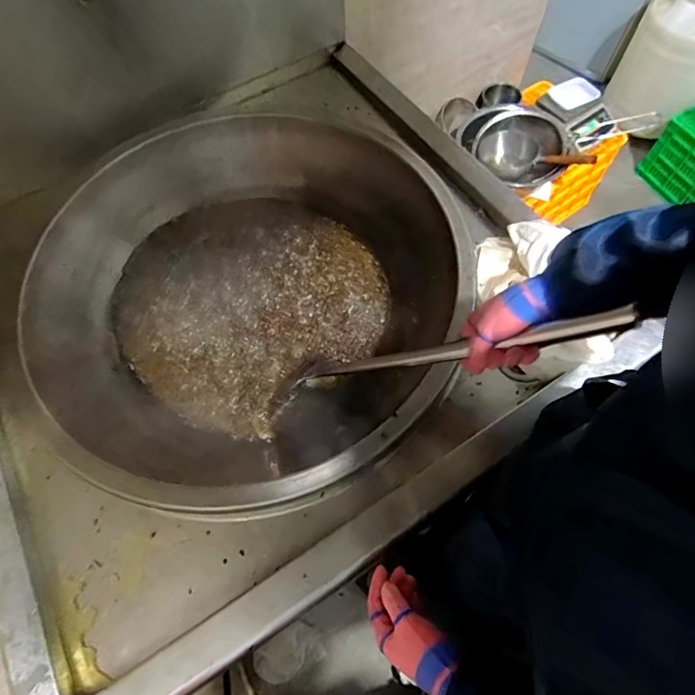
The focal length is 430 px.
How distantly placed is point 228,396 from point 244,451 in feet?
0.35

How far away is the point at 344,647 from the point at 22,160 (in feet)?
4.79

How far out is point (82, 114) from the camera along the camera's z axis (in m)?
0.99

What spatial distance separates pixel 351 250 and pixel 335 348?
0.23 meters

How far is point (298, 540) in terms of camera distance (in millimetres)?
611

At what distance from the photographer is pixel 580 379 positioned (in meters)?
0.63

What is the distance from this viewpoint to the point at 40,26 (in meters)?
0.88

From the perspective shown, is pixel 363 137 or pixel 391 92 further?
pixel 391 92

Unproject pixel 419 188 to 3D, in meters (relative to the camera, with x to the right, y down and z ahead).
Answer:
(0.134, -0.297, 0.806)

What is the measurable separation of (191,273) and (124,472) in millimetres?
431

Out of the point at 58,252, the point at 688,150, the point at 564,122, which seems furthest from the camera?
the point at 688,150

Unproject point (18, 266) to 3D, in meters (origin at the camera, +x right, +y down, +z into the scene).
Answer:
(-0.677, -0.168, 0.884)

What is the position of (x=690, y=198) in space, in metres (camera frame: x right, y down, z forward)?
(1.361, -0.594, 1.726)

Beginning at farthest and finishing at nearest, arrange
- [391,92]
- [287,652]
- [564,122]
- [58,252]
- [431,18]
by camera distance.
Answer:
[564,122] → [431,18] → [287,652] → [391,92] → [58,252]

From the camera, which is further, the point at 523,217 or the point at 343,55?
the point at 343,55

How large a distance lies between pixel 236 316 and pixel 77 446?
35.5cm

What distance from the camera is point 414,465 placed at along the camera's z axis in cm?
73.7

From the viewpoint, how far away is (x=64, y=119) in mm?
989

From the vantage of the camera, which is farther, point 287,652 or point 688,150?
point 688,150

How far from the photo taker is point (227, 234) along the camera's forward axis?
92.3 centimetres

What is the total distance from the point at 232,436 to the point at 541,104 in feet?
4.92

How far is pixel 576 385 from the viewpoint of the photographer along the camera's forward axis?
2.062ft

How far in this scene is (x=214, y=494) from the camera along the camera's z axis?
1.954ft
